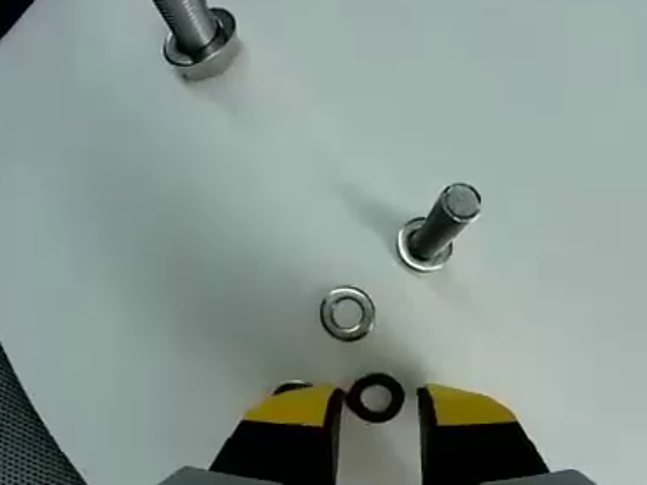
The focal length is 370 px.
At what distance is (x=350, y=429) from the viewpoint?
0.123 meters

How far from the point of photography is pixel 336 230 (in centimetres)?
13.7

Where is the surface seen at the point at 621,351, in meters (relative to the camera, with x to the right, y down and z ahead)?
(0.123, 0.048, 0.113)

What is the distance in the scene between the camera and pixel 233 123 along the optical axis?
15.1 cm

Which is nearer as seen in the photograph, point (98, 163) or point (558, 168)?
point (558, 168)

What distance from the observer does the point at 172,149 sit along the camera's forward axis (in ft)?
0.501

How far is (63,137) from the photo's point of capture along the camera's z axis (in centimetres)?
16.5

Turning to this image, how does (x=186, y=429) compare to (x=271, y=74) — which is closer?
(x=186, y=429)

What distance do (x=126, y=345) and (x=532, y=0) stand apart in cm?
26.8

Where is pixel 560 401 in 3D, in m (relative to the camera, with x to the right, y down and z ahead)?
(0.091, 0.065, 0.114)

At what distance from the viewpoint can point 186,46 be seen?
139 millimetres

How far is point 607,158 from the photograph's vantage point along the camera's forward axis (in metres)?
0.129

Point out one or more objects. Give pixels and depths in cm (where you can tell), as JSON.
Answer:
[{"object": "dark washer", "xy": [376, 398], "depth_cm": 12.4}, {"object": "freed small stud", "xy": [439, 228]}]

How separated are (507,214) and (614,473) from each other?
0.133m

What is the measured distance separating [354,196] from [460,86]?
0.227 ft

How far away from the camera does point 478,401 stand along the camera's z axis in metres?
0.090

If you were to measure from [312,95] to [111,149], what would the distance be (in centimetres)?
10.3
